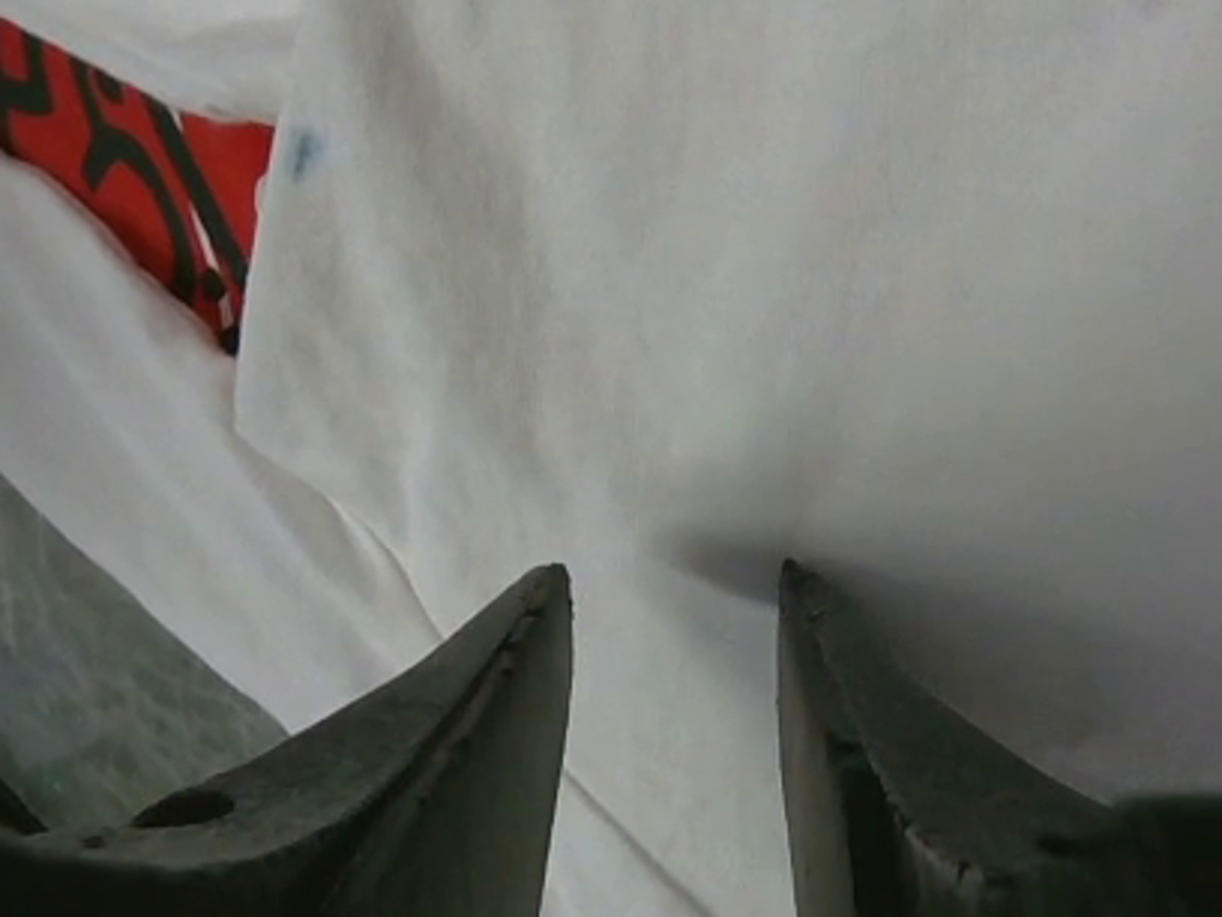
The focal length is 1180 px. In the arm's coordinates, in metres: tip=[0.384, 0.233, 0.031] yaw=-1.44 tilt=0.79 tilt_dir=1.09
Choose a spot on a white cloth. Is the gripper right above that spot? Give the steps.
White cloth: pixel (1043, 184)
Spot straight below the gripper: (740, 548)
Offset right in the picture ≈ 0.037 m
Offset up in the picture ≈ 0.055 m
Picture right, in the arm's axes = (cos(yaw), sin(yaw)) = (cos(-1.44), sin(-1.44)) = (0.130, -0.991)
Picture up, in the arm's axes = (-sin(yaw), cos(yaw)) = (0.991, 0.130)
Move = offset right × picture right + offset up × picture up = 0.037 × (0.130, -0.991) + 0.055 × (0.991, 0.130) = (0.059, -0.030) m
New position = tip + move = (0.384, 0.233) + (0.059, -0.030) = (0.443, 0.203) m
Length of the move = √(0.059² + (-0.030)²) = 0.066 m
Lined up (within 0.02 m)? 0.066 ≥ 0.02, so no
